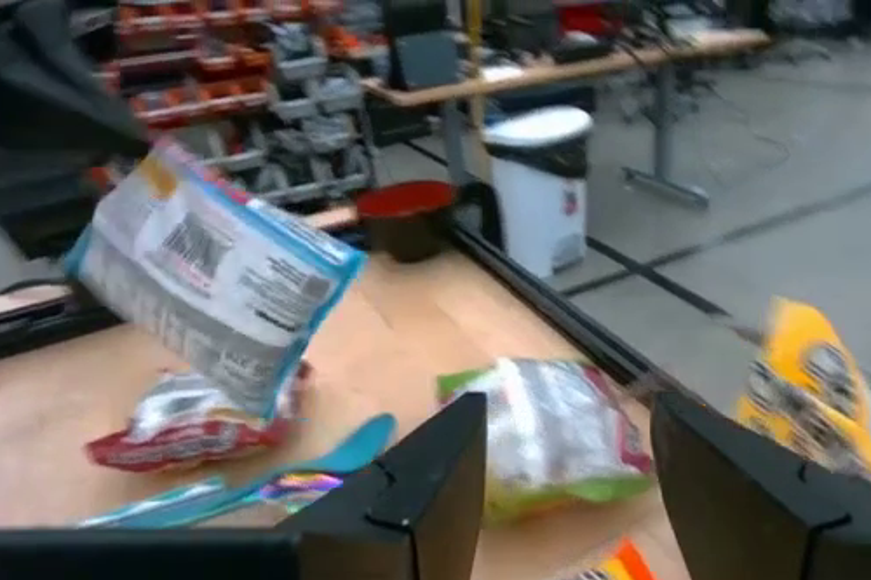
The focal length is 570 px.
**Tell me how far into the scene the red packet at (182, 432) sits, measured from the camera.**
36.0 centimeters from the camera.

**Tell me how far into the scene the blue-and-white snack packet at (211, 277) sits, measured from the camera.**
27.1 centimeters from the camera.

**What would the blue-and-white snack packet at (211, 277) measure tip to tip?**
around 12.7 centimeters

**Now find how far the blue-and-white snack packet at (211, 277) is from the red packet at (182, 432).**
Straight line: 14.6 centimeters.

